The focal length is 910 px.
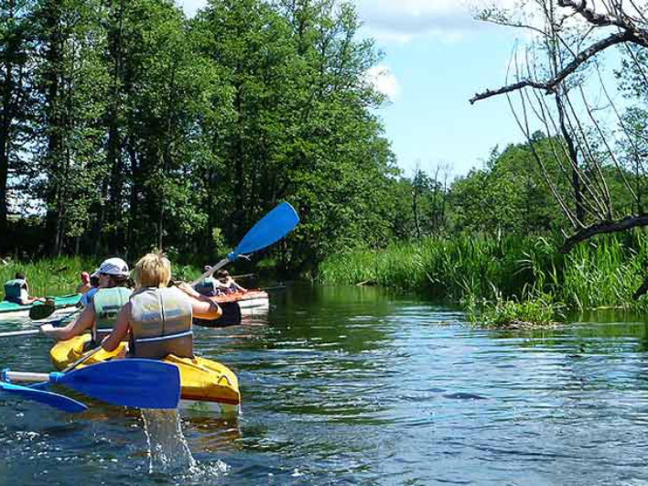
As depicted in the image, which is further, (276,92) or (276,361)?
(276,92)

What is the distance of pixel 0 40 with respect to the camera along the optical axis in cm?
3286

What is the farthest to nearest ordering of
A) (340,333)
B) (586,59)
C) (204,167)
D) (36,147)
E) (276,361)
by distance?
(204,167), (36,147), (340,333), (276,361), (586,59)

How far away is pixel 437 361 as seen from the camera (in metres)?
10.6

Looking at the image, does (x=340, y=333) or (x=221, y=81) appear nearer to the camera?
(x=340, y=333)

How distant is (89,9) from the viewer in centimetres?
3089

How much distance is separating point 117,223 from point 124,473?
31158 millimetres

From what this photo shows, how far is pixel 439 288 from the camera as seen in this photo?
2144 cm

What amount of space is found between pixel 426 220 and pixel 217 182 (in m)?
35.3

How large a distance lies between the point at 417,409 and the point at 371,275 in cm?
2291

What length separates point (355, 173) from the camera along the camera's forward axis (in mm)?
41510

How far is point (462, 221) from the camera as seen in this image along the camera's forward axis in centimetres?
5937

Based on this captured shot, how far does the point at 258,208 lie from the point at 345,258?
6.99 meters

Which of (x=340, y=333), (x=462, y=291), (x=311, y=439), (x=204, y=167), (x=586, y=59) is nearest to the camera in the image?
(x=586, y=59)

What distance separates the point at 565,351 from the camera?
11090 mm

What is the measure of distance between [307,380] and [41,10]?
25646 mm

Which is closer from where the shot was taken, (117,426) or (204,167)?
(117,426)

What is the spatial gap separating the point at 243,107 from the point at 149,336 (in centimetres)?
3394

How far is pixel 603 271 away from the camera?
15.5 metres

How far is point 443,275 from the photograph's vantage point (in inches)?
808

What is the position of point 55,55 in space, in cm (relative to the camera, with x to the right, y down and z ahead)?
(-956, -668, 3216)

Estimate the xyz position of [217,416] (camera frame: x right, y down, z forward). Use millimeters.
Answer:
(-860, 1403, 7299)

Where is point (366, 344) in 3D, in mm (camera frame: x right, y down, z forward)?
(588, 1403, 12512)
